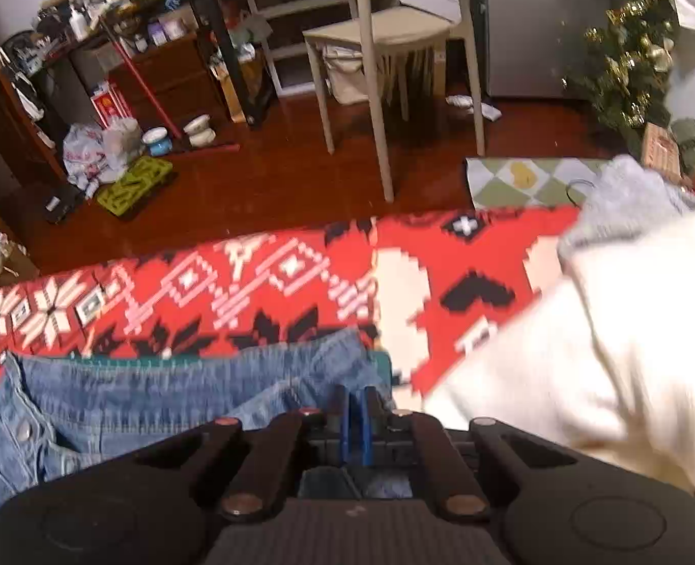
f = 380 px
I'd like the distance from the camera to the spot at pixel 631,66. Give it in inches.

approximately 30.7 in

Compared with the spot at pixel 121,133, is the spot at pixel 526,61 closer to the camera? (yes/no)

yes

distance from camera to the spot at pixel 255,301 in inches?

approximately 9.1 in

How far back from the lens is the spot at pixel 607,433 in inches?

approximately 3.6 in

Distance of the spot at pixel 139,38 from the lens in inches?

approximately 48.3 in

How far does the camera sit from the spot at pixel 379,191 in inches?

approximately 42.1 in

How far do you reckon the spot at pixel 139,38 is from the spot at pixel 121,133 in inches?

approximately 18.5 in

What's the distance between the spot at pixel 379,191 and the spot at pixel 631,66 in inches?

approximately 37.1 in

